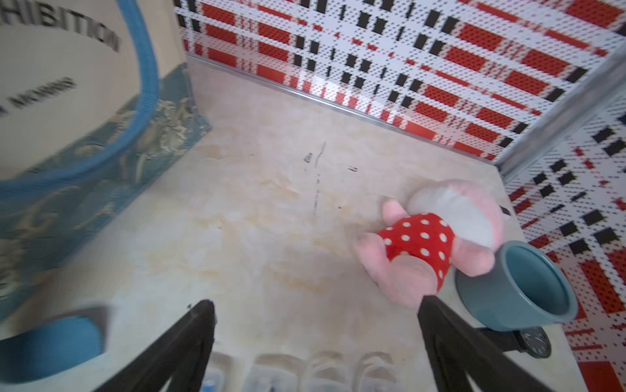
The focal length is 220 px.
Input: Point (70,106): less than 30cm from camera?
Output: Yes.
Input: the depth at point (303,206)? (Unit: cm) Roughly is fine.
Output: 32
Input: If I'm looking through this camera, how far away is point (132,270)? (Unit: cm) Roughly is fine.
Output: 22
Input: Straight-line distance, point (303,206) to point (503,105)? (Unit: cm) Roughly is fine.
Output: 43
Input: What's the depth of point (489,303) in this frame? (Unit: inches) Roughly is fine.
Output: 10
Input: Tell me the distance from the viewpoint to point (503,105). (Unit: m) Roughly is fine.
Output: 0.42
